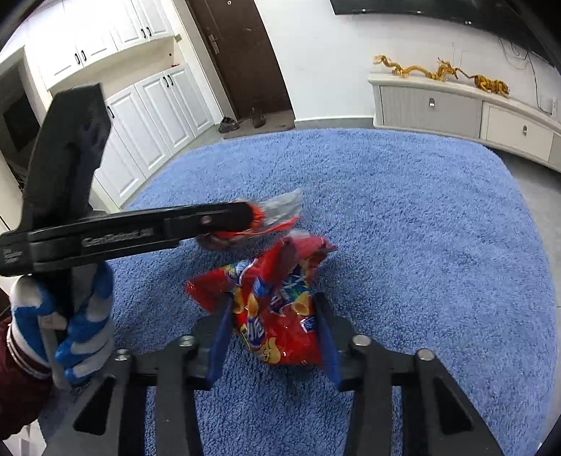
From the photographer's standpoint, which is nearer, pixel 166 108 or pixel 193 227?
pixel 193 227

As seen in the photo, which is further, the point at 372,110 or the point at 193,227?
the point at 372,110

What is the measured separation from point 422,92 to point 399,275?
3.797ft

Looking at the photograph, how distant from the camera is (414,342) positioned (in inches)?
3.54

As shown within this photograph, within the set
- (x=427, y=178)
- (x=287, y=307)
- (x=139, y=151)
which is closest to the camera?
(x=287, y=307)

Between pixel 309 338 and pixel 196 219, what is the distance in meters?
0.086

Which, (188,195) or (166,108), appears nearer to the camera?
(188,195)

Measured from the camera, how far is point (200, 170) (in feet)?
1.081

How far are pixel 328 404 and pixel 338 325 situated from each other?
47 mm

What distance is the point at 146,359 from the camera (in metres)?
0.062

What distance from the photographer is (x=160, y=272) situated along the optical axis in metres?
0.187

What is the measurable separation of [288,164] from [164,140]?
1993 millimetres

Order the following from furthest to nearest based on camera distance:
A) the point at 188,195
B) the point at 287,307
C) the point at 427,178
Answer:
the point at 188,195
the point at 427,178
the point at 287,307

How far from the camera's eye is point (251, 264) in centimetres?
10.3

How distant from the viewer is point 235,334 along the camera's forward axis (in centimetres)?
12.5

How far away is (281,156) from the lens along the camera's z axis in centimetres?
27.2

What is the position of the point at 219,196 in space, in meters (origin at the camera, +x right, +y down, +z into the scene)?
(-0.070, -0.037, 0.249)

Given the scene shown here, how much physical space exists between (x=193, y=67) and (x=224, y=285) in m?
2.553

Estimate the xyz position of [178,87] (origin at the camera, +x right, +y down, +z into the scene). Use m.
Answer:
(-0.993, -1.418, 1.723)

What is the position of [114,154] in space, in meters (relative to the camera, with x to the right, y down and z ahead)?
(-1.302, -0.611, 1.332)

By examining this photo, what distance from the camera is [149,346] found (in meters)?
0.131

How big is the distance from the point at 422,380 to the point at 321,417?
0.194ft

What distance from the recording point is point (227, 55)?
1.752 m
